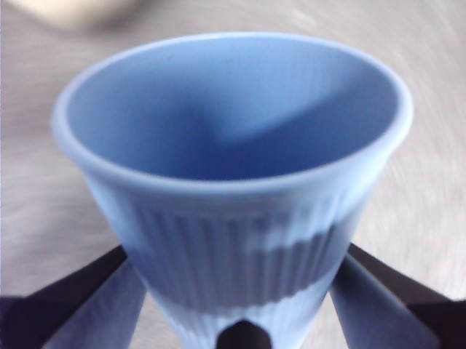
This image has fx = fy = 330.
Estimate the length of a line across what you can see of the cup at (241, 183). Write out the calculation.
Real span ~ 7.4 cm
Edge pixels: (61, 94), (350, 237)
Span in the image = sqrt((350 - 61)**2 + (237 - 94)**2) = 322 px
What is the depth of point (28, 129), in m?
0.14
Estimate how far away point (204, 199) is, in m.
0.05
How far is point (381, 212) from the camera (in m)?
0.34
